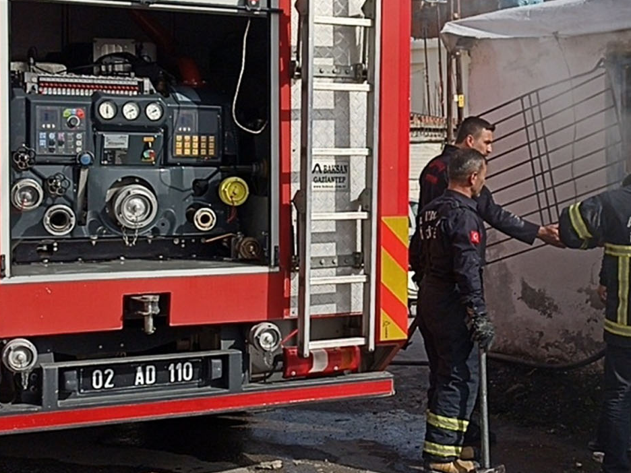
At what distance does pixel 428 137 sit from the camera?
26.7 metres

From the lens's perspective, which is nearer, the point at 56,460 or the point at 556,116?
the point at 56,460

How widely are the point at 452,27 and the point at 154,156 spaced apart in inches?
125

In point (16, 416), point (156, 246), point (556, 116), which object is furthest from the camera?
point (556, 116)

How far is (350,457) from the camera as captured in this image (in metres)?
5.86

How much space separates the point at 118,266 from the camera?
4.72m

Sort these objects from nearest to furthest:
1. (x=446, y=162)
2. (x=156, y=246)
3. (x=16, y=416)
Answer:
1. (x=16, y=416)
2. (x=156, y=246)
3. (x=446, y=162)

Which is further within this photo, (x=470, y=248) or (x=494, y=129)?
(x=494, y=129)

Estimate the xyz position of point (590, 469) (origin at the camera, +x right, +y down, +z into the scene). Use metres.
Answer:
(1.48, 1.25, 5.63)

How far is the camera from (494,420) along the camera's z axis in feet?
21.6

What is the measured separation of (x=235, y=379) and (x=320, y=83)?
4.53 ft

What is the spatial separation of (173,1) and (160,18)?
108cm

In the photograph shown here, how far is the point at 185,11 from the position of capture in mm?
4538

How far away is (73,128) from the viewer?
479 centimetres

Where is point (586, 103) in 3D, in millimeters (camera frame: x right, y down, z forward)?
(1850, -909, 7081)

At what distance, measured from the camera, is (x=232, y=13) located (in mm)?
4587

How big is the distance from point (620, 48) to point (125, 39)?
332 cm

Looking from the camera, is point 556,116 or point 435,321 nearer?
point 435,321

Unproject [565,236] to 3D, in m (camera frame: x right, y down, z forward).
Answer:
(1.32, 0.00, 5.47)

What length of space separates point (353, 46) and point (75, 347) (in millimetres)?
1860

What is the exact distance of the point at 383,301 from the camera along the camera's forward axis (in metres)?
4.86

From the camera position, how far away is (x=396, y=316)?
492 cm

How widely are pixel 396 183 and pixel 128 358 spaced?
148 cm
